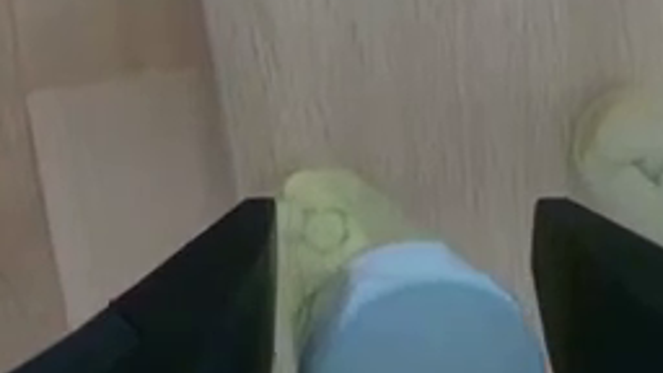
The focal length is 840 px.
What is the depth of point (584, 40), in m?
0.147
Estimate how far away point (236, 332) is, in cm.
8.2
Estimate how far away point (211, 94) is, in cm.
18.3
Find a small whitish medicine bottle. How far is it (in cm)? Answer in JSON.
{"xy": [423, 363], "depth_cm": 8.4}
